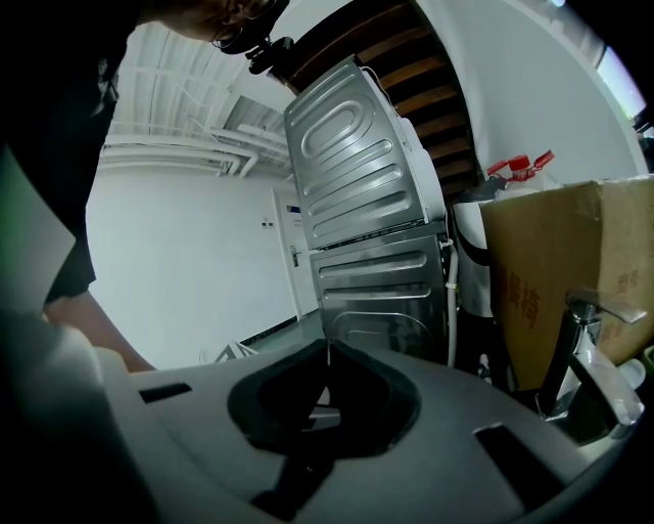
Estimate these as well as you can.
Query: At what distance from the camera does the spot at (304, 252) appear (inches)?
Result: 97.4 in
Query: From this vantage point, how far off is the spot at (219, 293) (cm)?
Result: 152.3 cm
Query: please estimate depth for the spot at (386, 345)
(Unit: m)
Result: 0.504 m
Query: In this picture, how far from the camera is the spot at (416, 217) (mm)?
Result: 395 mm
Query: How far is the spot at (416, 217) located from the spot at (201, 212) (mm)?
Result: 2079 mm
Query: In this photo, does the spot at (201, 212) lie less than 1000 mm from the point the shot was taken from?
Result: No
